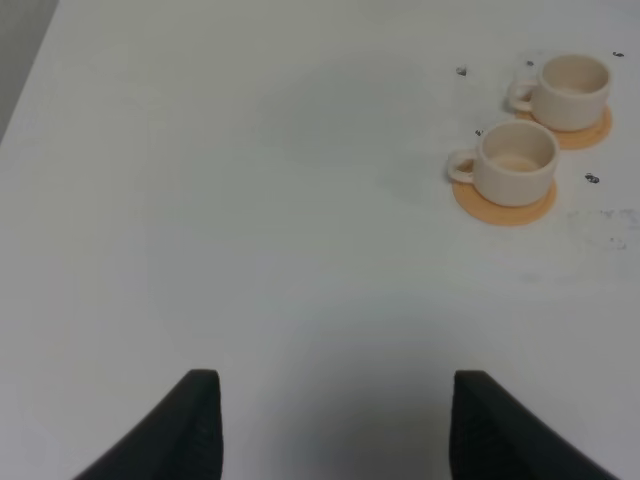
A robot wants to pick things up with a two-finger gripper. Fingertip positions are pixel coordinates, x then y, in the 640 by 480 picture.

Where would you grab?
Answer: [[443, 190], [563, 168]]

